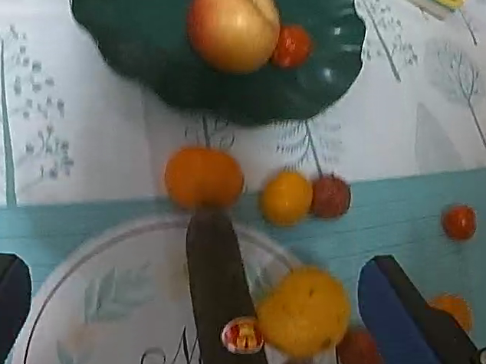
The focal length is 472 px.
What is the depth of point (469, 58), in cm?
44.7
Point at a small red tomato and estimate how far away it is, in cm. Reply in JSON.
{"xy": [290, 45], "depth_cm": 33.0}
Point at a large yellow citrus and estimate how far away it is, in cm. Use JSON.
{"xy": [303, 310], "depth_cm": 23.3}
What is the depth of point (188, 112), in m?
0.318
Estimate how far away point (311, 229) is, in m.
0.306
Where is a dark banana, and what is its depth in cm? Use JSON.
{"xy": [230, 330], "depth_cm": 23.2}
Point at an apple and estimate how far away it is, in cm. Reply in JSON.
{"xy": [234, 22], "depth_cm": 28.7}
